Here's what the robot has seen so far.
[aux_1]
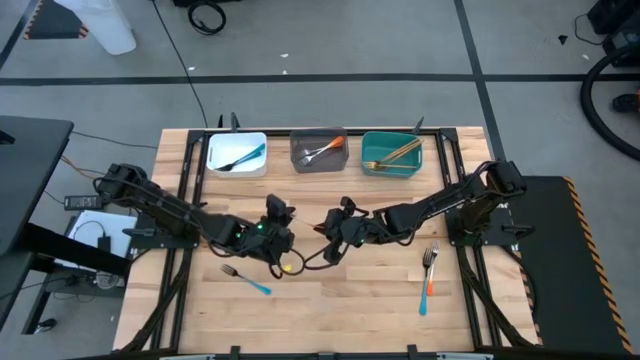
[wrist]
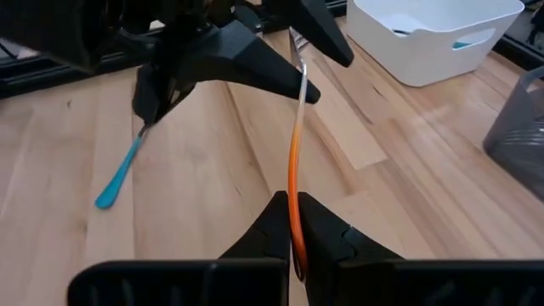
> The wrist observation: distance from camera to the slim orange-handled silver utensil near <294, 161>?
Around 11.1 centimeters.
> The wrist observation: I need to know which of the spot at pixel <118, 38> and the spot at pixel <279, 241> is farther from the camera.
The spot at pixel <118, 38>.
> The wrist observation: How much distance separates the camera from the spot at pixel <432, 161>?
Around 29.3 centimeters.
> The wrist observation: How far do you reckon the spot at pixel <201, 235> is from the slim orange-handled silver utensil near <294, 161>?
Around 18.1 centimeters.
